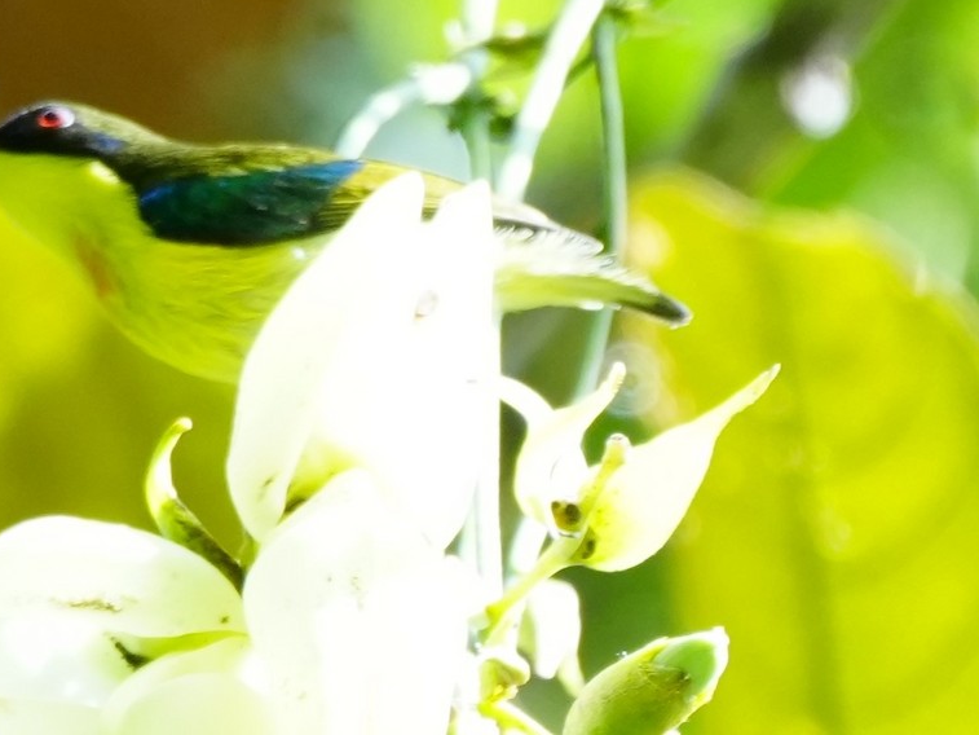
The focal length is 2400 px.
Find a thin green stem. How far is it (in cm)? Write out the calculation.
Location: (609, 189)
Edges: (589, 394), (613, 21)
Span in pixels = √((613 − 589)² + (394 − 21)²) = 374 px
True span ≈ 4.4 cm
Depth = focal length × true span / span in pixels = 2400 × 4.4 / 374 = 28.2 cm
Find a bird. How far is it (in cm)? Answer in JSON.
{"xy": [224, 227], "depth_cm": 29.2}
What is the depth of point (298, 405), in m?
0.232
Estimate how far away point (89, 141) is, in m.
0.309
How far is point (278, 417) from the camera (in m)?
0.232
